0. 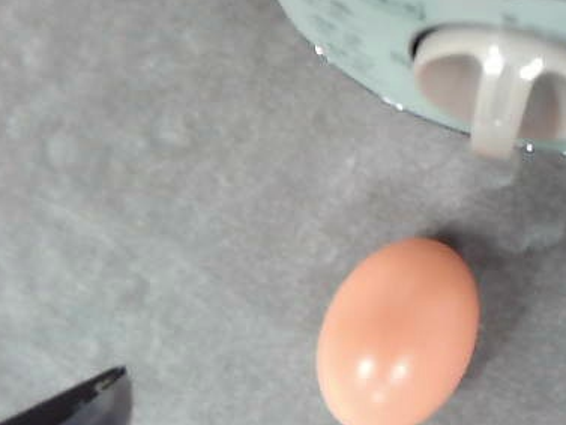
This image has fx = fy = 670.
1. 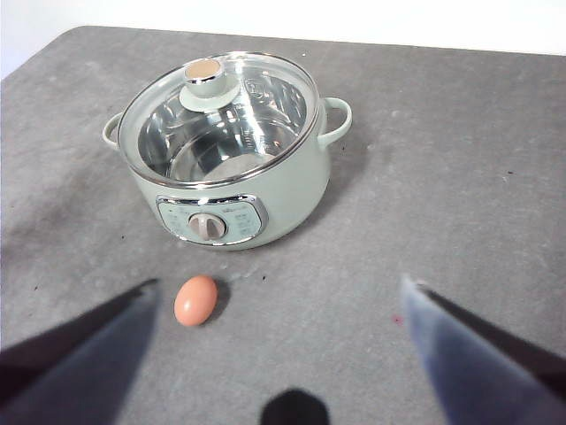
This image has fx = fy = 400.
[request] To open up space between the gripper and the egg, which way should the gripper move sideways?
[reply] Right
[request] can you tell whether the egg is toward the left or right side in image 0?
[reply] Right
